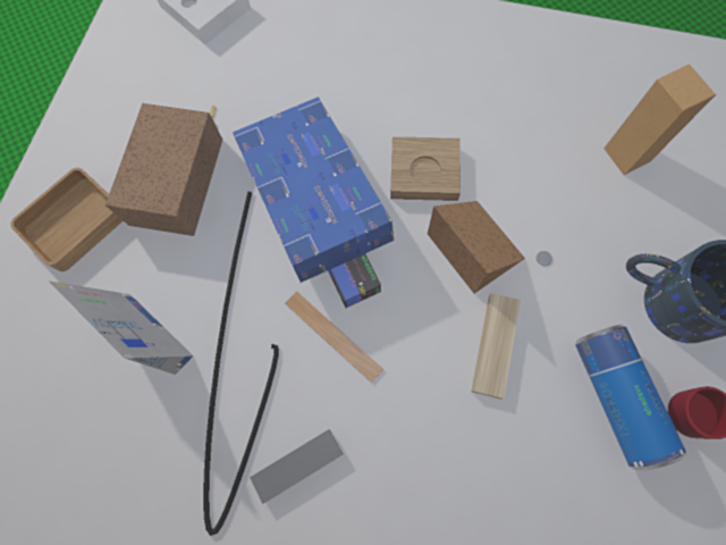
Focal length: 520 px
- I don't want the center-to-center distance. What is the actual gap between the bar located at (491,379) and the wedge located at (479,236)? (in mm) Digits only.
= 11
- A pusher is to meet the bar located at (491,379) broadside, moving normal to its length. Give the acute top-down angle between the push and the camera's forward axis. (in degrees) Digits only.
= 76
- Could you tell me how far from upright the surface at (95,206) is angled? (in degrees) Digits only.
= 90
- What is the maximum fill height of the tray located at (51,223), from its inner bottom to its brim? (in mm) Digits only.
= 21
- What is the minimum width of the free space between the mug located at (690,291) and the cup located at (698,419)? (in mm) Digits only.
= 48
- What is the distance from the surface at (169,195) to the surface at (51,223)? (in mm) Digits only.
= 172
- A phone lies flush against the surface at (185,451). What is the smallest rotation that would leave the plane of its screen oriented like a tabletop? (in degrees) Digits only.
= 0
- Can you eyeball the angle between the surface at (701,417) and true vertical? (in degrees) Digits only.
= 90
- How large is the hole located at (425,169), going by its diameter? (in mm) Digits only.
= 36
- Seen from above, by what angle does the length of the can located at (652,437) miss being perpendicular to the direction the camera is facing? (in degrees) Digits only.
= 73
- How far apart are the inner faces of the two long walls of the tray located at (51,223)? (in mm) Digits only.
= 75
